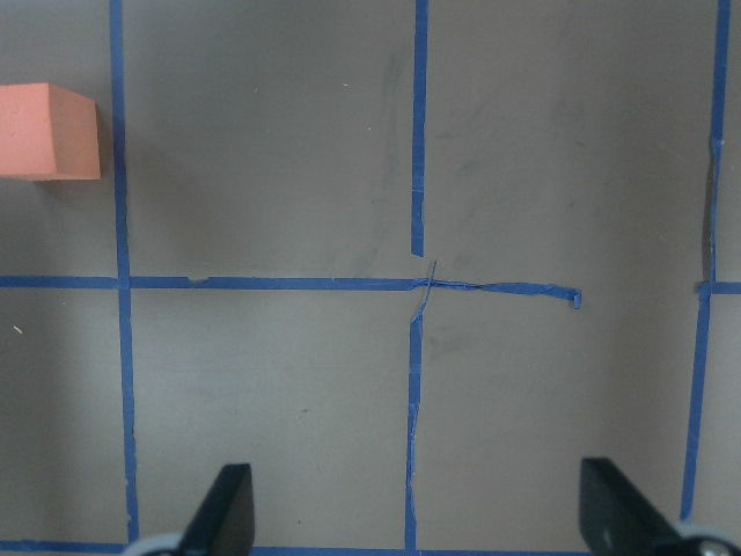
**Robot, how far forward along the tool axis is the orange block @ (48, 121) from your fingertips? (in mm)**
227 mm forward.

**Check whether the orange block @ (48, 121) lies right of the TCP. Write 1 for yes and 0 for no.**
0

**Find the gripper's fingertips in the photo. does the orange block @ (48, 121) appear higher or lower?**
Higher.

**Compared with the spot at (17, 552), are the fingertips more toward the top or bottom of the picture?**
Top.

